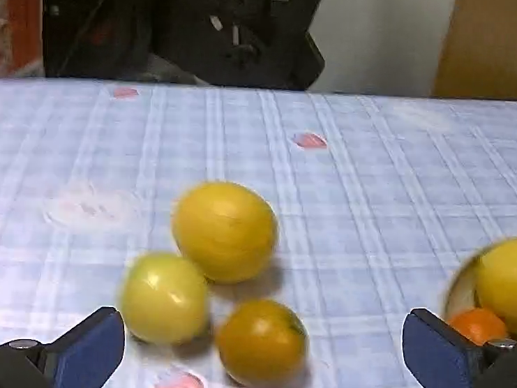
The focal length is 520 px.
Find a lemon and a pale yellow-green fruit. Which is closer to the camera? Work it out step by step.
Lemon: at (224, 231), depth: about 27.9 cm
Pale yellow-green fruit: at (165, 297), depth: about 24.7 cm
Compare the depths: 24.7 < 27.9
Closer: pale yellow-green fruit
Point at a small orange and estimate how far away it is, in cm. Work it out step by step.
Position in the image: (262, 342)
Edges: (230, 313), (296, 379)
Span in pixels = sqrt((296 - 230)^2 + (379 - 313)^2) = 93 px
Real span: about 4.6 cm
Depth = focal length * real span / span in pixels = 520 * 4.6 / 93 = 25.7 cm
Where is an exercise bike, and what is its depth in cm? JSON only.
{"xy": [201, 1], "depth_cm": 87.3}
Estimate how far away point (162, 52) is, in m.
1.219
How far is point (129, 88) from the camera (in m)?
0.488
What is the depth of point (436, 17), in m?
1.222
